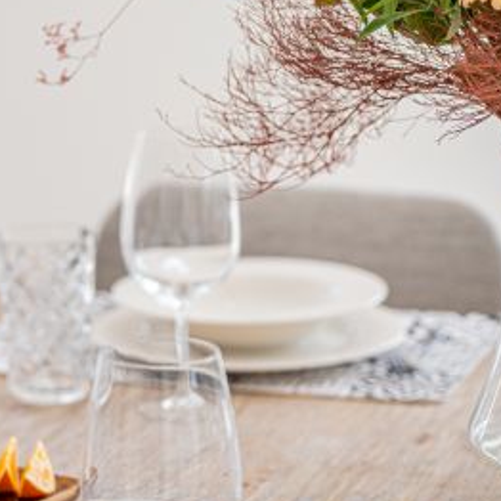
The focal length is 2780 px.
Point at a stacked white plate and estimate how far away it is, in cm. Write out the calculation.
Pixel: (270, 316)
Endpoints: (94, 324), (400, 316)
Size in pixels = √((400 − 94)² + (324 − 316)²) = 306 px
True size ≈ 26.3 cm
Depth = focal length × true size / size in pixels = 2780 × 26.3 / 306 = 238.9 cm
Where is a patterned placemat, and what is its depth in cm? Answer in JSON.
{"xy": [362, 379], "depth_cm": 228.6}
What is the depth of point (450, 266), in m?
2.68
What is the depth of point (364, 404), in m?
2.24
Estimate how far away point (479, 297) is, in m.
2.67
